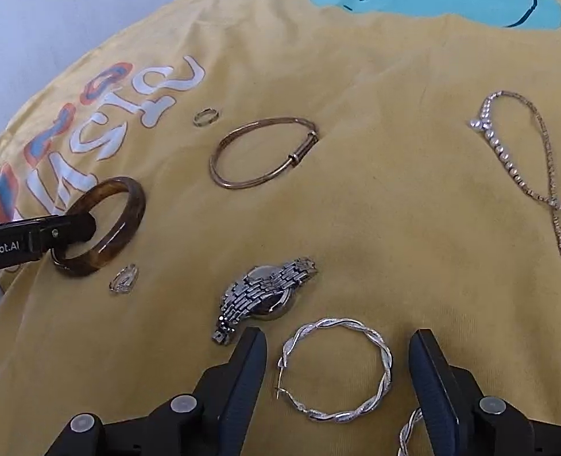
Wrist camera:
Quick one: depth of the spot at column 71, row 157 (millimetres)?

269

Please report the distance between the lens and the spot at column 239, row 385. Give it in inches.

3.3

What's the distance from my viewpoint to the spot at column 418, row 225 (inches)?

5.5

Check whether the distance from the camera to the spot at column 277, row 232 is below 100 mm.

no

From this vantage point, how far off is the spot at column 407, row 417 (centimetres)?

9.6

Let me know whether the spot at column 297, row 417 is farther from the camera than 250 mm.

no

